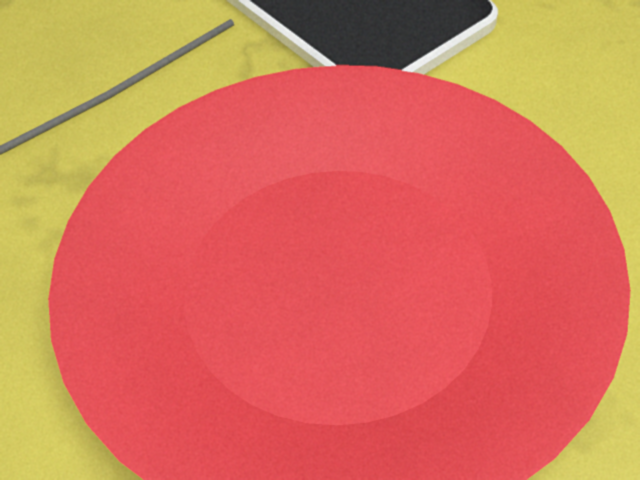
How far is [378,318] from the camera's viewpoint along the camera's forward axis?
10.03 inches

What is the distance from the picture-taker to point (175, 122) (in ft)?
0.950

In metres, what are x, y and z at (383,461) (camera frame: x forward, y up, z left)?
(0.220, -0.057, -0.016)

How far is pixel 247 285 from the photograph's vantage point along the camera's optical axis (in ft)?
0.867

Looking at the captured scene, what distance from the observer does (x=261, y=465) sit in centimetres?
21.9

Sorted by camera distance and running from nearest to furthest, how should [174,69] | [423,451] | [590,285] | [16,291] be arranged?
[423,451] < [590,285] < [16,291] < [174,69]

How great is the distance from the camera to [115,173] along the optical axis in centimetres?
27.6

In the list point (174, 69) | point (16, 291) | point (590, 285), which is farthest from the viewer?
point (174, 69)

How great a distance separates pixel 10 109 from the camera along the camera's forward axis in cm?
32.5

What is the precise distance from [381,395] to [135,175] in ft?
0.354

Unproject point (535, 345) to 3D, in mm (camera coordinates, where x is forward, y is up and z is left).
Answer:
(239, -29, -60)

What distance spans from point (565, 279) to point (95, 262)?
139 mm

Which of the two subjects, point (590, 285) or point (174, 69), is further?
point (174, 69)

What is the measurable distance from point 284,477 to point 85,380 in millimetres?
60

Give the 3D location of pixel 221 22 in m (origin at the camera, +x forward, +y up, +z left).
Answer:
(0.352, 0.089, 0.040)

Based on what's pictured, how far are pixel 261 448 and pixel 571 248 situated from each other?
0.355 ft

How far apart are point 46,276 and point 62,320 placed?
0.039 metres

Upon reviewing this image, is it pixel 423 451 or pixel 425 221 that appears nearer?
pixel 423 451

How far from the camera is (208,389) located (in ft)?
0.788

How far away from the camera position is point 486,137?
28.4 centimetres

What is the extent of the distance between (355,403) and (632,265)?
10.0 cm

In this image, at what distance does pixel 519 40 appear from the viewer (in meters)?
0.336
